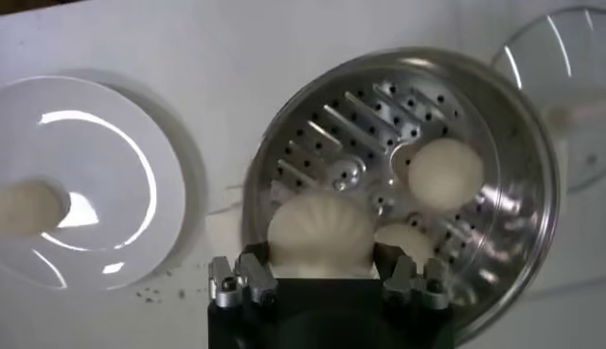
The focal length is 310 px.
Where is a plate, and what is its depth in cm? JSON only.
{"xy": [82, 142], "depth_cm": 44.5}
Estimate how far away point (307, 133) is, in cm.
33.3
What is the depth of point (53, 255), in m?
0.48
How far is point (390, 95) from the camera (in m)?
0.33
